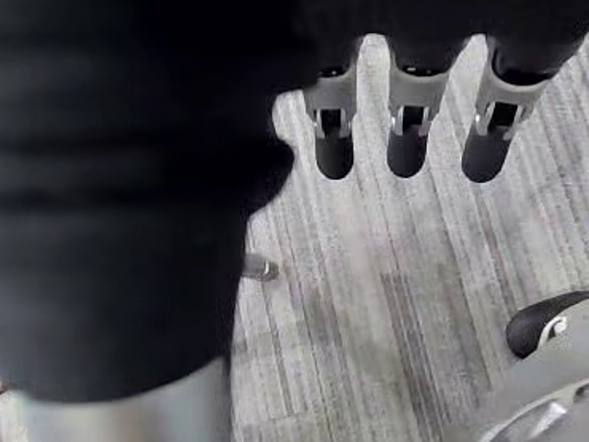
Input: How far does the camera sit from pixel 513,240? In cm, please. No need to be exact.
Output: Roughly 56 centimetres.
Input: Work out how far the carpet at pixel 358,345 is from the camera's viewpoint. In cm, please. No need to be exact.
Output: Roughly 61 centimetres.
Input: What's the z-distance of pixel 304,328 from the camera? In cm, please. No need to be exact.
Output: Roughly 65 centimetres.
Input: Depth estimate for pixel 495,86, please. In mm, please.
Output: Roughly 128 millimetres.
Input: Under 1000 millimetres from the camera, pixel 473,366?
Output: Yes.
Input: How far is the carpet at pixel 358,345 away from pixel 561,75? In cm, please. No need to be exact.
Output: Roughly 41 centimetres.
